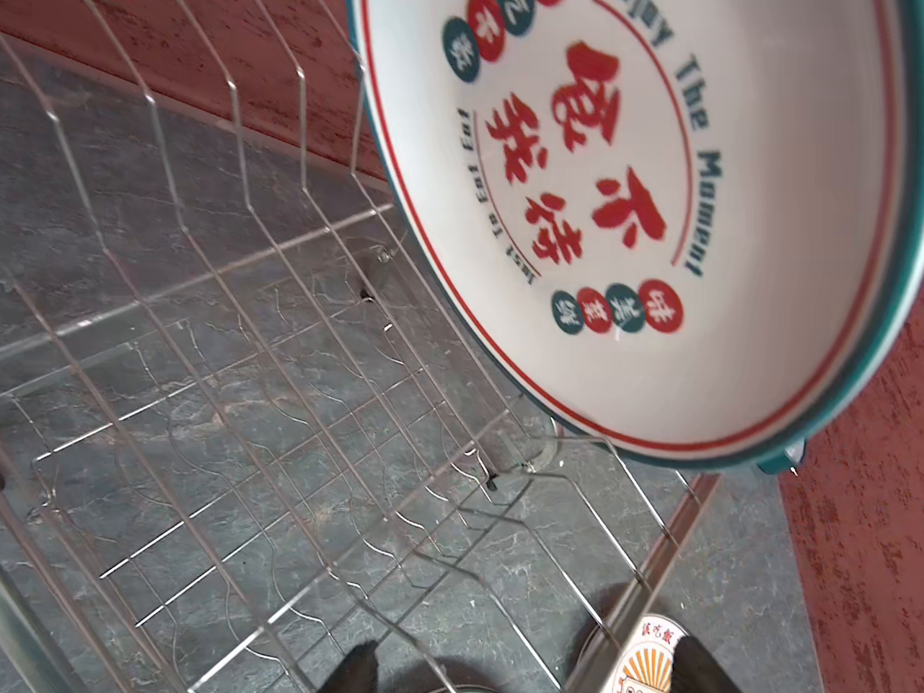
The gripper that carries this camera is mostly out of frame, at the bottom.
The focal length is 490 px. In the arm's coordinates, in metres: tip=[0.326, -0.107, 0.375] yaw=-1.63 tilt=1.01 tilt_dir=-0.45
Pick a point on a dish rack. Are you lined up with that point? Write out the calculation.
Dish rack: at (206, 453)
Where the gripper would land, going straight down: (273, 641)
Offset right in the picture ≈ -0.074 m
Offset up in the picture ≈ 0.129 m
Picture right, in the arm's axes = (cos(yaw), sin(yaw)) = (cos(-1.63), sin(-1.63)) = (-0.059, -0.998)
Picture up, in the arm's axes = (-sin(yaw), cos(yaw)) = (0.998, -0.059)
Move = offset right × picture right + offset up × picture up = -0.074 × (-0.059, -0.998) + 0.129 × (0.998, -0.059) = (0.133, 0.066) m
New position = tip + move = (0.326, -0.107) + (0.133, 0.066) = (0.459, -0.041) m
Length of the move = √(0.133² + 0.066²) = 0.148 m
Lined up (within 0.02 m)? 0.148 ≥ 0.02, so no
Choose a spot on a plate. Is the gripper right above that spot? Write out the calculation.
Plate: at (663, 137)
Where the gripper would land, going straight down: (273, 641)
Offset right in the picture ≈ 0.028 m
Offset up in the picture ≈ 0.122 m
Picture right, in the arm's axes = (cos(yaw), sin(yaw)) = (cos(-1.63), sin(-1.63)) = (-0.059, -0.998)
Picture up, in the arm's axes = (-sin(yaw), cos(yaw)) = (0.998, -0.059)
Move = offset right × picture right + offset up × picture up = 0.028 × (-0.059, -0.998) + 0.122 × (0.998, -0.059) = (0.120, -0.035) m
New position = tip + move = (0.326, -0.107) + (0.120, -0.035) = (0.446, -0.142) m
Length of the move = √(0.120² + (-0.035)²) = 0.125 m
Lined up (within 0.02 m)? 0.125 ≥ 0.02, so no
